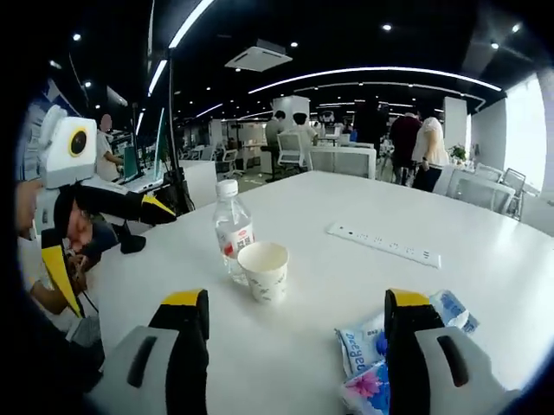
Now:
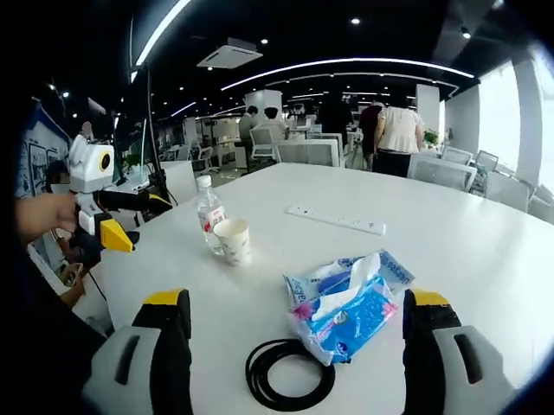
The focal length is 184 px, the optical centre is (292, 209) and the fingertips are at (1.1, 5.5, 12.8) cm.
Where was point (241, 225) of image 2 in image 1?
[277, 256]
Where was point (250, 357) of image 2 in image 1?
out of view
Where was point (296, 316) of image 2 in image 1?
[356, 390]
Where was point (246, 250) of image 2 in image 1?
[281, 287]
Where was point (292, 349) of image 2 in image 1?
out of view
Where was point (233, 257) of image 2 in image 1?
[263, 295]
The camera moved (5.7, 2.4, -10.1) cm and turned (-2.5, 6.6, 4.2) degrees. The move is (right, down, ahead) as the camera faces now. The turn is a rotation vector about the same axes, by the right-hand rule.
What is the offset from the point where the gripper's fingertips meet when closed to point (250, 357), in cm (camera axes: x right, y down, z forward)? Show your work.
In image 1: out of view, so can't triangulate
Depth ≈ 16.9 cm
Right of the camera ≈ -5.3 cm
Down from the camera ≈ 18.5 cm
From the fingertips = (right, down, depth) - fingertips = (-5.3, 18.5, 16.9) - (1.1, 5.5, 12.8) = (-6.4, 13.0, 4.1) cm
Between the fingers? no
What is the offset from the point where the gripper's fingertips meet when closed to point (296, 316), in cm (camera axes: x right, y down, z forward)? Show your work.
In image 1: (356, 390)
Lens distortion: too large to triangulate
Depth ≈ 21.1 cm
Right of the camera ≈ 0.5 cm
Down from the camera ≈ 13.9 cm
From the fingertips = (right, down, depth) - fingertips = (0.5, 13.9, 21.1) - (1.1, 5.5, 12.8) = (-0.6, 8.4, 8.3) cm
Between the fingers? no
